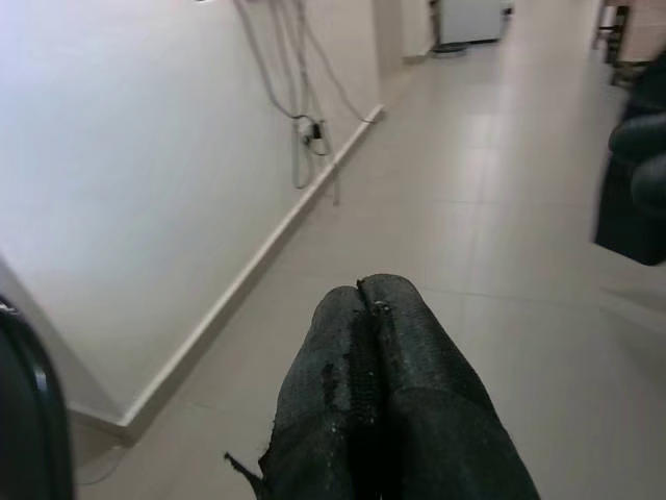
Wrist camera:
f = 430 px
Query: So how far away from us is the spot at pixel <47, 402> in this picture? Round it.
Result: 34 centimetres
Query: What is the distance between the camera and the spot at pixel <63, 420>? Round it.
Result: 35 centimetres
Query: camera to the spot at pixel <101, 349> longer than camera to the spot at pixel <272, 55>? Return a boolean.
Result: false
